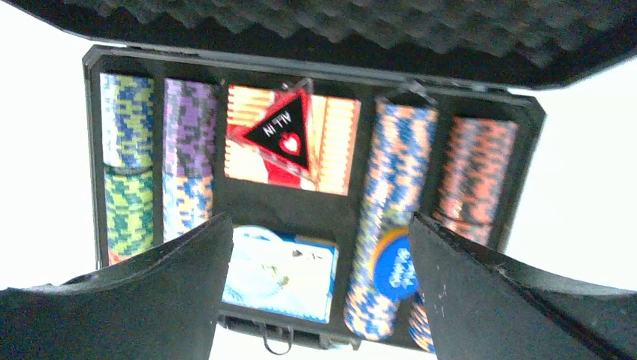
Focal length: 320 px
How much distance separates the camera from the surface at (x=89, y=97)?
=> 9.7 inches
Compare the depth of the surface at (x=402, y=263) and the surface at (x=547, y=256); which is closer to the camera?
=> the surface at (x=402, y=263)
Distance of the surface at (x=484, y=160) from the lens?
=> 8.1 inches
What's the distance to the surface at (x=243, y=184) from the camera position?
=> 9.7 inches
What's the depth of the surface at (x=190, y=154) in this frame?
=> 9.1 inches
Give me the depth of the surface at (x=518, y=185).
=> 8.6 inches
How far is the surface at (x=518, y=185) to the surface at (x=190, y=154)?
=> 9.1 inches
